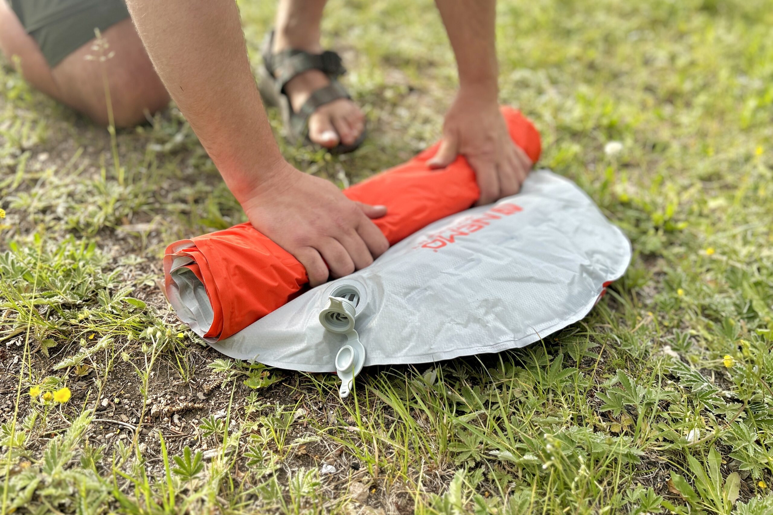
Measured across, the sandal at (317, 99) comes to 129 mm.
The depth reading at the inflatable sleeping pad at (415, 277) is 746 mm.
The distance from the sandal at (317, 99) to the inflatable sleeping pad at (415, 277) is 443 mm.
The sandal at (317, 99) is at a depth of 1080 mm.
